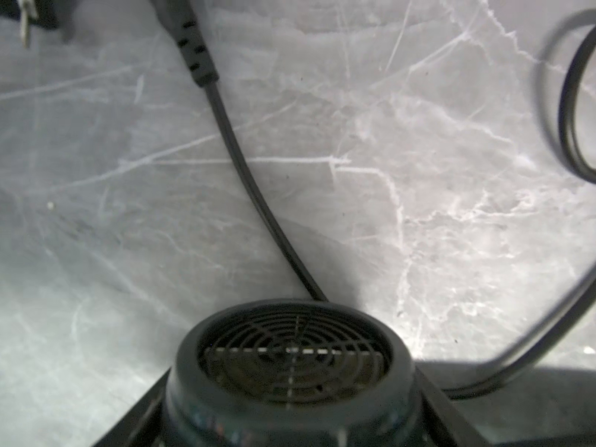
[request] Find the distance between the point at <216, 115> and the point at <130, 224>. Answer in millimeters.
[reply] 52
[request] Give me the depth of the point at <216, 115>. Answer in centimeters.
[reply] 9
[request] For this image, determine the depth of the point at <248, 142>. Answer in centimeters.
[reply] 10
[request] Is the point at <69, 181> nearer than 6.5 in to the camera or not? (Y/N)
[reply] Y
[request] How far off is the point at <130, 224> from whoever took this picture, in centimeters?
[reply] 10
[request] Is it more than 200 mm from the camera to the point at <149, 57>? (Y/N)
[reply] N
